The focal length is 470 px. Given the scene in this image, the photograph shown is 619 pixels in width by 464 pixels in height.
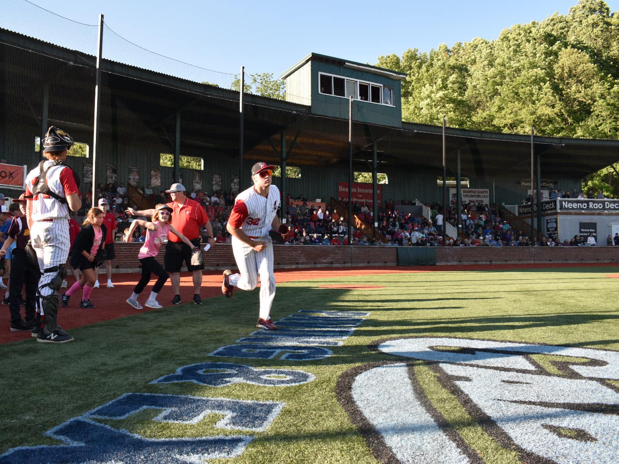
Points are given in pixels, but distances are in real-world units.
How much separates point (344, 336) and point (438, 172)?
3473cm

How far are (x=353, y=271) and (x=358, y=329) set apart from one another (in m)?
13.4

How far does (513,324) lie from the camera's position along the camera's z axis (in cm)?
609

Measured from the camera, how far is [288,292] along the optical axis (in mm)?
10421

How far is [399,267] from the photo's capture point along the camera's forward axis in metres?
22.3

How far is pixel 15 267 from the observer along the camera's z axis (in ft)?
19.1

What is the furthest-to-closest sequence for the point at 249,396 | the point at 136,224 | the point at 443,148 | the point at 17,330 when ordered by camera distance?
the point at 443,148, the point at 136,224, the point at 17,330, the point at 249,396

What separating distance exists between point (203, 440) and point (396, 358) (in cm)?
224

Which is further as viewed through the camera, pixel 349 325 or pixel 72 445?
pixel 349 325

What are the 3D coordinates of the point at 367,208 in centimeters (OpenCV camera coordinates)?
(382, -156, 3099)

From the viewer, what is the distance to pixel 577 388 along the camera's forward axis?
3.31 m

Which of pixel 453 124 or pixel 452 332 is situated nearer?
pixel 452 332

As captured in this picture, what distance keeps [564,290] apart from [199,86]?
15.9m

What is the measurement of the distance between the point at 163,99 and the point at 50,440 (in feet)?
65.1

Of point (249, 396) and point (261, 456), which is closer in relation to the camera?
point (261, 456)

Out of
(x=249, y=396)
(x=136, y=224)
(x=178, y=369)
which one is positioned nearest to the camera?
(x=249, y=396)

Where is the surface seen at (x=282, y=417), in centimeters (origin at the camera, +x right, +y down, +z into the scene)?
(-16, 108, 272)

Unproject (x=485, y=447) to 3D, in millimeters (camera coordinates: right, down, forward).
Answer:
(867, 1062, 2317)

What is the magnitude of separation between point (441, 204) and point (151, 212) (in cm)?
3096

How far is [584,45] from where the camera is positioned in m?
55.0

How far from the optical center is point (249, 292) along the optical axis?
10398 millimetres

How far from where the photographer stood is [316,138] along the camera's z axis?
91.9 feet

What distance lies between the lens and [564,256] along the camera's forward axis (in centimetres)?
2793
